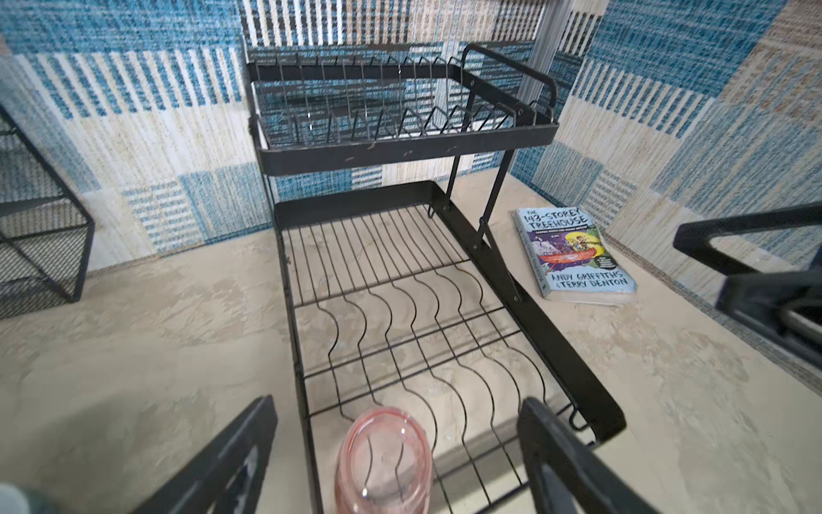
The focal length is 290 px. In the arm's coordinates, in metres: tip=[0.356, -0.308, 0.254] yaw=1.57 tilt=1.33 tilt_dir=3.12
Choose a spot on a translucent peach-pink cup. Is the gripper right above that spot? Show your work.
Translucent peach-pink cup: pixel (382, 462)
Spot straight below the gripper: (379, 500)
Gap right in the image ≈ 0.001 m
Gap up in the image ≈ 0.018 m
Image right, in the arm's axes = (cos(yaw), sin(yaw)) = (cos(1.57), sin(1.57)) = (0.001, 1.000)
Image up, in the arm's axes = (-sin(yaw), cos(yaw)) = (-1.000, 0.001)
Move = gap right · image right + gap up · image up = 0.001 · (0.001, 1.000) + 0.018 · (-1.000, 0.001) = (-0.018, 0.001) m
Target = tip + move = (0.356, -0.308) + (-0.018, 0.001) = (0.338, -0.307) m
Distance to move = √((-0.018)² + 0.001²) = 0.018 m
Lined up (within 0.02 m)? 0.018 < 0.02, so yes
